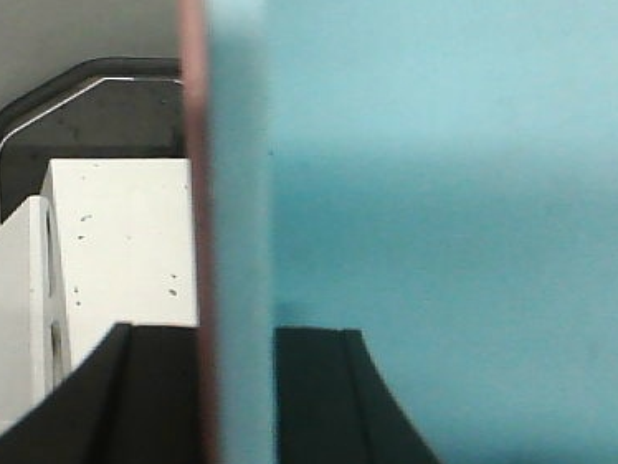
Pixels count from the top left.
Question: Depth comparison between the surface at (407,40) and the surface at (52,78): which is farther?
Answer: the surface at (52,78)

Question: How far away does the surface at (524,15) sit from the point where this was shot (centimeters)?
Answer: 18 cm

Question: What distance is the surface at (465,415) from the camera at (centimeters)?
Answer: 19 cm

